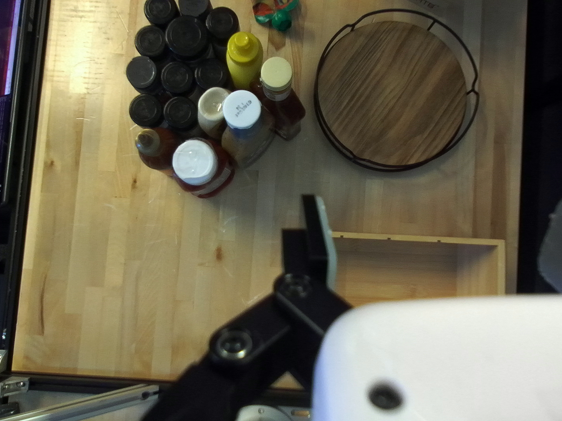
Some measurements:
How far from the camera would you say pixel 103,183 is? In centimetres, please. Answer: about 63.7 centimetres
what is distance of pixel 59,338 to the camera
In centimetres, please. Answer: about 62.6 centimetres
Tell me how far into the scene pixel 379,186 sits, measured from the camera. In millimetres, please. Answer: about 645 millimetres
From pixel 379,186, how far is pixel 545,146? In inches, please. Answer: about 17.1 inches
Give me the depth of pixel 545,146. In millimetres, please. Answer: about 839 millimetres
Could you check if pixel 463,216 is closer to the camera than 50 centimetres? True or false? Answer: false
